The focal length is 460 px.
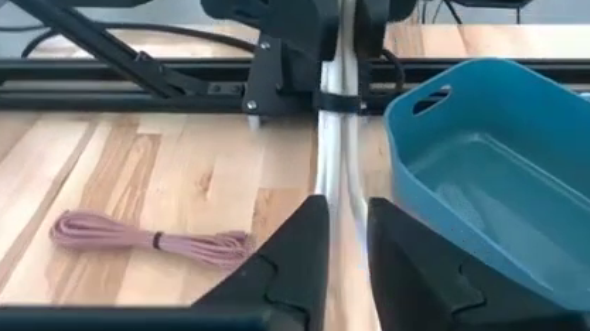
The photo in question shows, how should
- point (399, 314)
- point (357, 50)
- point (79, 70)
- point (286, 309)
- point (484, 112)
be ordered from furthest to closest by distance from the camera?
point (79, 70) → point (484, 112) → point (357, 50) → point (399, 314) → point (286, 309)

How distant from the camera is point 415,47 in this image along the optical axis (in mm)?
533

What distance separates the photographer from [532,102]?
0.37 m

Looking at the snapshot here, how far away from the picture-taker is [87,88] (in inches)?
19.45

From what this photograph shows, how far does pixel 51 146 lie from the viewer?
45.3 centimetres

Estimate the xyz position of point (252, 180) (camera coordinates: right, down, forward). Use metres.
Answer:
(-0.037, 0.013, 0.410)

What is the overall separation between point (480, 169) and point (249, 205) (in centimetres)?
20.1

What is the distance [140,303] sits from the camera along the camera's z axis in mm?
339

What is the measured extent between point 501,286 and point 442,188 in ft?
1.10

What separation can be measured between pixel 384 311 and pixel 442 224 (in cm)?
25.4

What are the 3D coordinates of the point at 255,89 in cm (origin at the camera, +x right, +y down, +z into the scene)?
(-3.9, -7.5, 45.4)

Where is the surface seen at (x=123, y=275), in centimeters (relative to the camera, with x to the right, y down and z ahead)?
(-12.7, 8.1, 35.2)

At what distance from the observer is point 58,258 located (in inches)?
14.40

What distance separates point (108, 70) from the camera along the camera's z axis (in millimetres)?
504

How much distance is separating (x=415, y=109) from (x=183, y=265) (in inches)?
8.86

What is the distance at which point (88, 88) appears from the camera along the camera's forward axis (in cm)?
49.4

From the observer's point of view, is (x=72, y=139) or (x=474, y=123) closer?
(x=474, y=123)

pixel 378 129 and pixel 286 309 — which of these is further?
pixel 378 129

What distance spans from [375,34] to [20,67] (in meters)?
0.53

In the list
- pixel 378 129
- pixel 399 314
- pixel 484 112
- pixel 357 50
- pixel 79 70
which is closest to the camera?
pixel 399 314

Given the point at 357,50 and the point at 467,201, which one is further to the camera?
the point at 467,201

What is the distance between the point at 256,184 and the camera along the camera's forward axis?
40.6 centimetres

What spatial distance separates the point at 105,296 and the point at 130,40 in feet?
1.15
